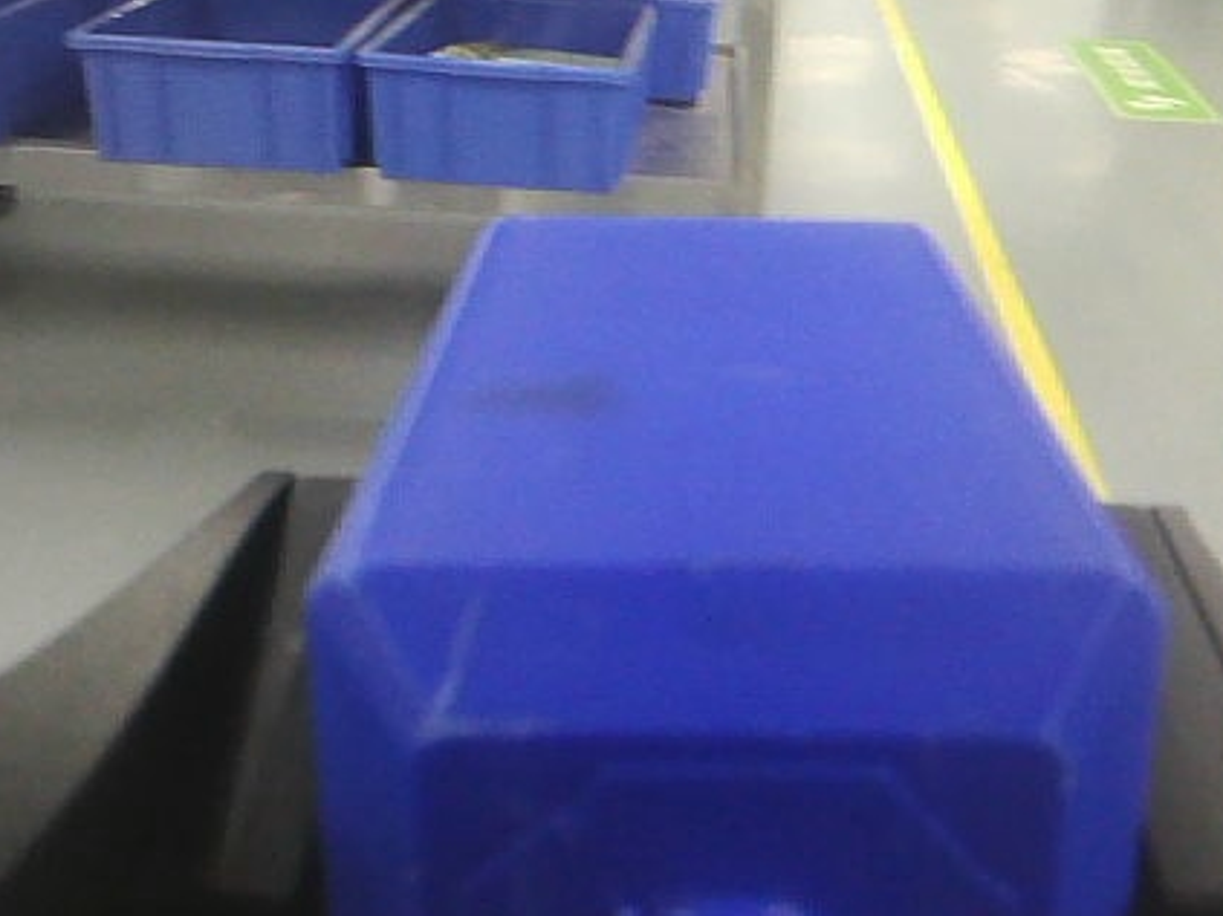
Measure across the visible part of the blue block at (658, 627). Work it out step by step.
Real span ≈ 4.4 cm
Edges: (307, 627), (1160, 627)
Span in the image = 1160 - 307 = 853 px
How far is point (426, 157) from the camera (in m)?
1.803
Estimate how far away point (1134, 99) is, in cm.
348.1
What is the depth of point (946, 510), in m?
0.080
